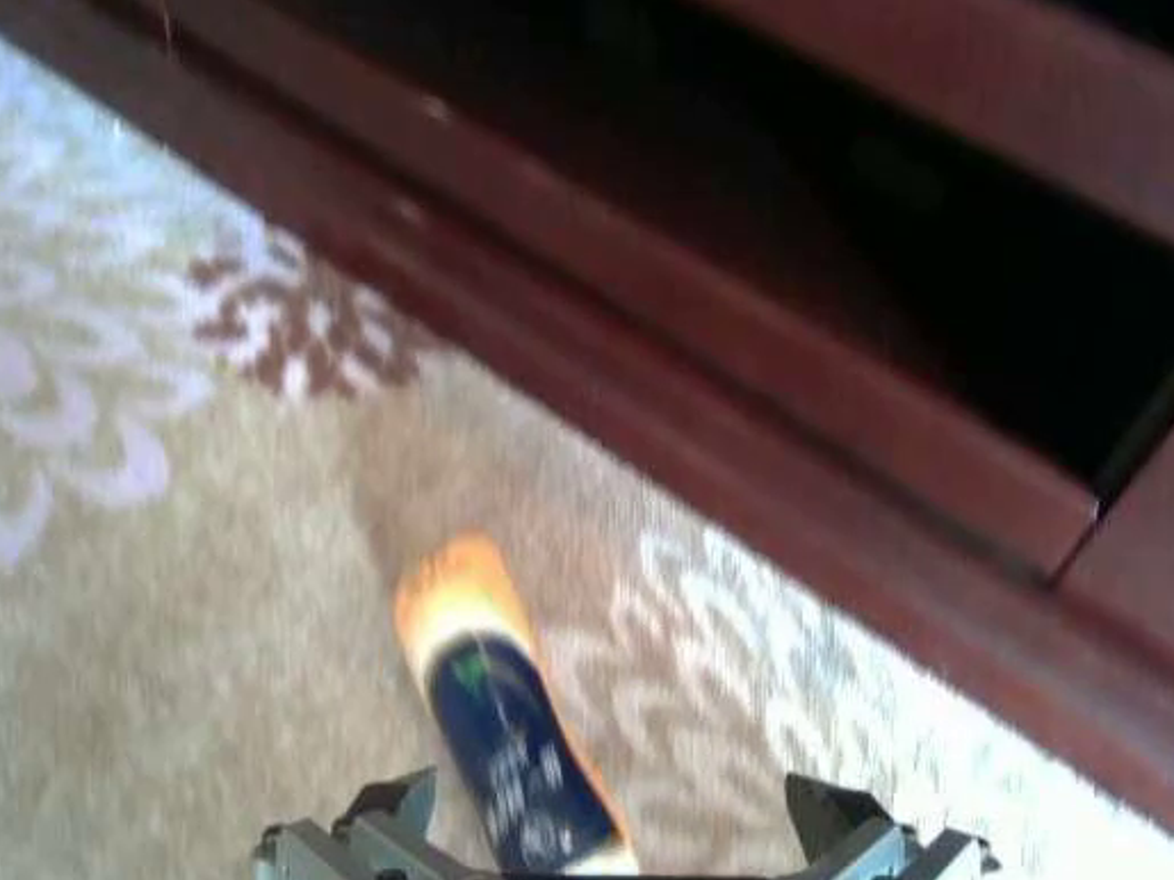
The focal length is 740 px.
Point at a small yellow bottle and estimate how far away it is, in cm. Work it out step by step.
Position in the image: (491, 712)
Opposite edges: (449, 748), (551, 702)
Apparent span = sqrt((551 - 449)^2 + (748 - 702)^2) = 112 px
Actual span ≈ 5.2 cm
Distance = focal length * actual span / apparent span = 740 * 5.2 / 112 = 34.4 cm
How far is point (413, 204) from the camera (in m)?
0.545
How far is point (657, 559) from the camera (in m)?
0.492
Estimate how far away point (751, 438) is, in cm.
48.7
